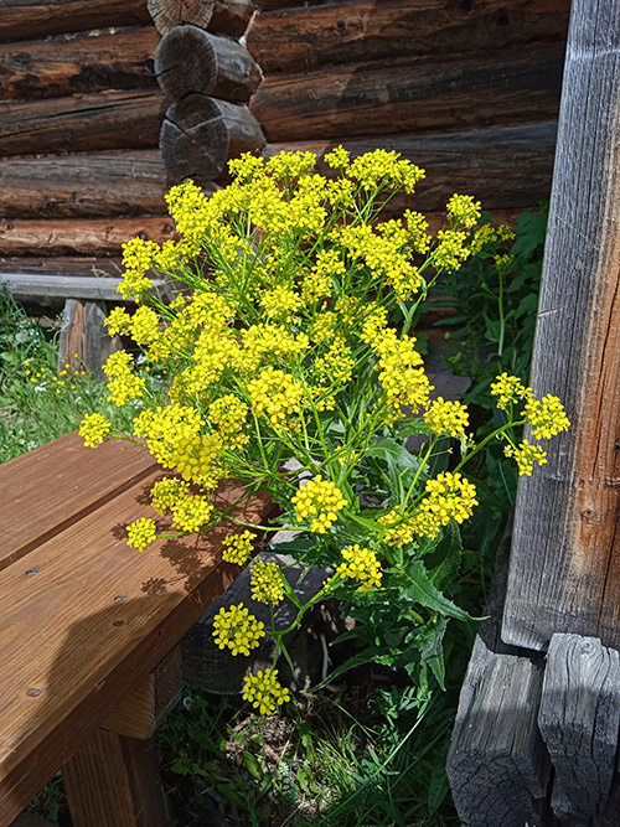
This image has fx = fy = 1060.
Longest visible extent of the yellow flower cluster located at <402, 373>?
0.10 m
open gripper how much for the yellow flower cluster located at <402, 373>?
0.05 m
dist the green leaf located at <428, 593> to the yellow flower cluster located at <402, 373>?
0.28 m
